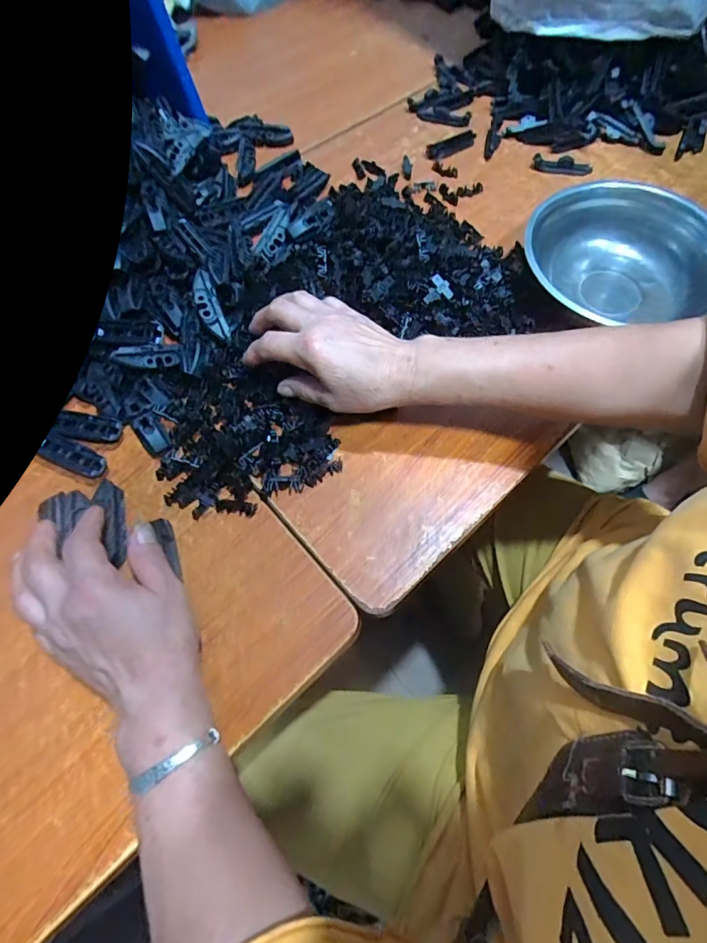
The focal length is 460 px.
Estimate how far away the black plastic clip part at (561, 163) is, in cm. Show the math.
Edges: (531, 163), (592, 168)
True size ≈ 7.8 cm
Apparent size = √((592 - 531)² + (168 - 163)²) = 61 px
Depth = focal length × true size / apparent size = 460 × 7.8 / 61 = 58.8 cm
